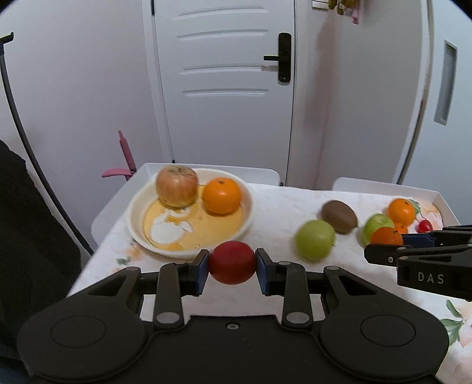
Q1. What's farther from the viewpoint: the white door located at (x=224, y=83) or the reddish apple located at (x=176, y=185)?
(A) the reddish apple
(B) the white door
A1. (B)

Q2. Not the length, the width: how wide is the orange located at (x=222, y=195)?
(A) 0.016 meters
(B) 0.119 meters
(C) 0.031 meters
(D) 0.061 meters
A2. (D)

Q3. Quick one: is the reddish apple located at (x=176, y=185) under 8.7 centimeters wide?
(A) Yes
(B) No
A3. (A)

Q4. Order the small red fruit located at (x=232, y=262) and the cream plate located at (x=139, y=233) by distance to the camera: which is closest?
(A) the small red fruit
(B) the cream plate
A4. (A)

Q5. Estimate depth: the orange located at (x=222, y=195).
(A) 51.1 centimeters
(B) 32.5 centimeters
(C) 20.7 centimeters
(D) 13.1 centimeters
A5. (B)

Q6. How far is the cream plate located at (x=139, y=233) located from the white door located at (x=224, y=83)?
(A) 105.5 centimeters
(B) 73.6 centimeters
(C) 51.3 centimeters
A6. (A)

